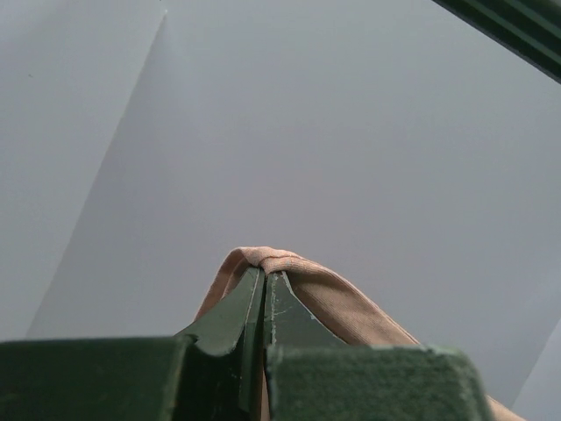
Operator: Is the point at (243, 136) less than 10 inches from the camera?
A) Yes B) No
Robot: B)
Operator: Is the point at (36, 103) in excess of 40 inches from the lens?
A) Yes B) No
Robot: B)
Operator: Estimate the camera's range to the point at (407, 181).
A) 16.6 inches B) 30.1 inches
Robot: B)
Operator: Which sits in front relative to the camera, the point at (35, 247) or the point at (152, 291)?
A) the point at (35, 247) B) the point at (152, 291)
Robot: A)
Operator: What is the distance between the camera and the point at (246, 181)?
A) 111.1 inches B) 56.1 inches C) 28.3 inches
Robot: C)
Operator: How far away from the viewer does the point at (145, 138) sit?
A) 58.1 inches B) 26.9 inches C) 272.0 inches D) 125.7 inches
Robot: B)
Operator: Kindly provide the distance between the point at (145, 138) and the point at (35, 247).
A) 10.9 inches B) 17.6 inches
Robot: A)
